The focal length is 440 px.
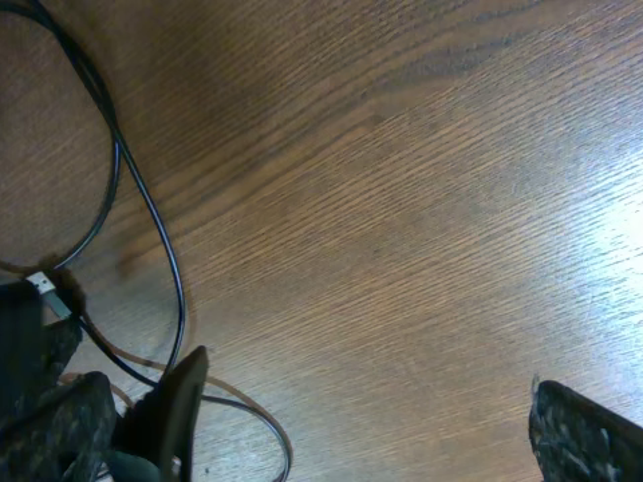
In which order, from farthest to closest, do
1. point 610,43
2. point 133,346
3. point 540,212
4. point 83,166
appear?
1. point 133,346
2. point 83,166
3. point 540,212
4. point 610,43

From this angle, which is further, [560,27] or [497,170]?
[497,170]

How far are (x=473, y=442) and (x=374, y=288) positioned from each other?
0.118 metres

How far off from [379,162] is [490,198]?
0.053m

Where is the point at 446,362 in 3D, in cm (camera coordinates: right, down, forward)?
(6.8, 6.6, 23.4)

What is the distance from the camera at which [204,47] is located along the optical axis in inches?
7.37

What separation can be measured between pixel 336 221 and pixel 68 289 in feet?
0.537

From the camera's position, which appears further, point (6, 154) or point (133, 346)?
point (133, 346)

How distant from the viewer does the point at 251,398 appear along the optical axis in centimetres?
26.5

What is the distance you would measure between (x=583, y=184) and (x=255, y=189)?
0.148 metres

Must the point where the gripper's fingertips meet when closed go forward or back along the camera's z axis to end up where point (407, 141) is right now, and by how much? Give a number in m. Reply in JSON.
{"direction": "forward", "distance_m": 0.096}

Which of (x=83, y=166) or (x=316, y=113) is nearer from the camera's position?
(x=316, y=113)

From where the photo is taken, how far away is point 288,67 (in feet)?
0.608

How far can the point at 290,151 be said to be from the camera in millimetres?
200

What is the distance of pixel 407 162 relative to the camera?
19.4cm

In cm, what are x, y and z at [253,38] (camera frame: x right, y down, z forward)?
(-2.8, -8.6, 18.3)

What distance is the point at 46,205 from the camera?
0.231 meters

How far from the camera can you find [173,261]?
0.759ft

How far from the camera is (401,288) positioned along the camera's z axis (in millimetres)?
220

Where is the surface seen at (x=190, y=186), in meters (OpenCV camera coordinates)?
(-0.064, -0.027, 0.214)

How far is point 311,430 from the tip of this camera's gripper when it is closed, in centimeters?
19.3

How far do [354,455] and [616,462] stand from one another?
0.230m

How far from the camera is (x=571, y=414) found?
7.9 centimetres

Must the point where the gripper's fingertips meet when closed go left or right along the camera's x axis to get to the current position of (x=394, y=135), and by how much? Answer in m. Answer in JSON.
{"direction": "right", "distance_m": 0.031}

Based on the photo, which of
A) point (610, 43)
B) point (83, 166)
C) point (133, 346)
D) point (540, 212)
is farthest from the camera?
point (133, 346)

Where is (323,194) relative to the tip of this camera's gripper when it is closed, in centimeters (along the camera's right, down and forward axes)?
(0.0, -5.7, 11.1)

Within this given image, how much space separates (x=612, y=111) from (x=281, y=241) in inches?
6.09
